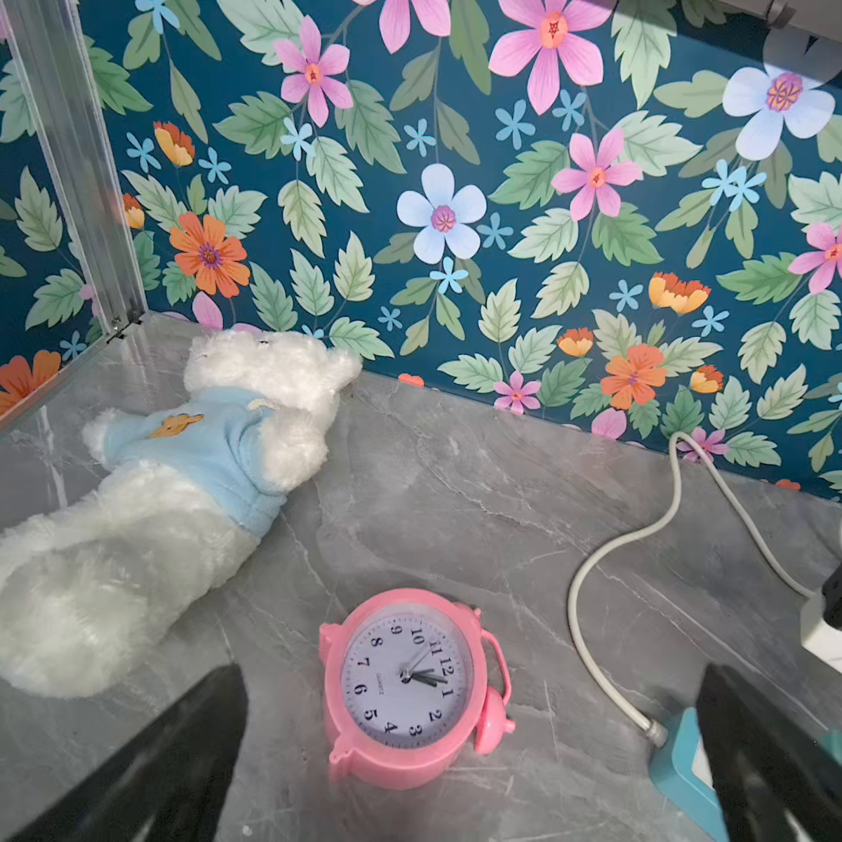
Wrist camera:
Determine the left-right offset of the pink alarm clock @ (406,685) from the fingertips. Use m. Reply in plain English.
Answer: 0.046 m to the left, approximately.
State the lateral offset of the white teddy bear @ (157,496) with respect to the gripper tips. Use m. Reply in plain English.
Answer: My estimate is 0.197 m to the left.
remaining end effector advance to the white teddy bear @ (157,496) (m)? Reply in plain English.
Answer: That'd be 0.176 m.
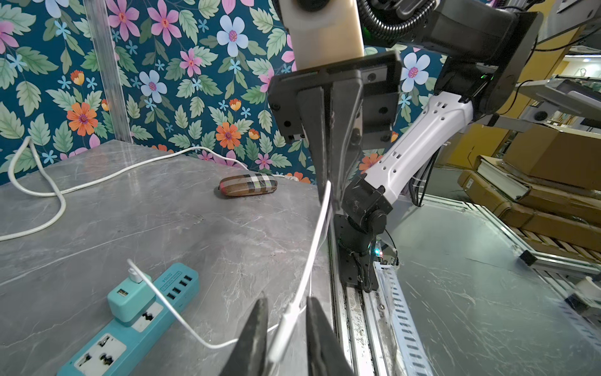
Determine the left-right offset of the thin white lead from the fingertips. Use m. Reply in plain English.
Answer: 0.161 m to the left, approximately.
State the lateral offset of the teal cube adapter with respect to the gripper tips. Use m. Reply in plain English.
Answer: My estimate is 0.186 m to the left.
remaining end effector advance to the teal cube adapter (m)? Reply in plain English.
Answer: That'd be 0.100 m.
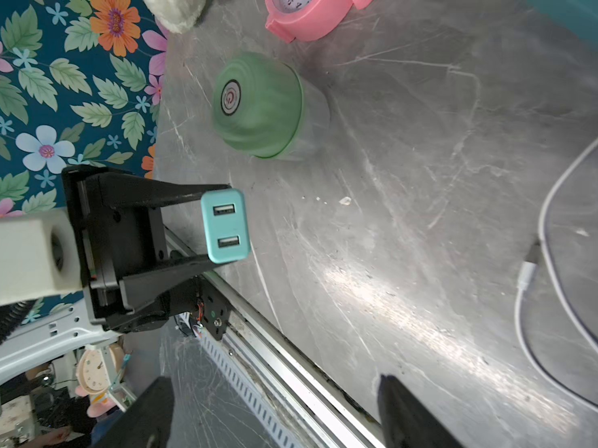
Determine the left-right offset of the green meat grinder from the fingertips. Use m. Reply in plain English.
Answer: 0.011 m to the left, approximately.
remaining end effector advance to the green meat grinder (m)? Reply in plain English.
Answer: That'd be 0.198 m.
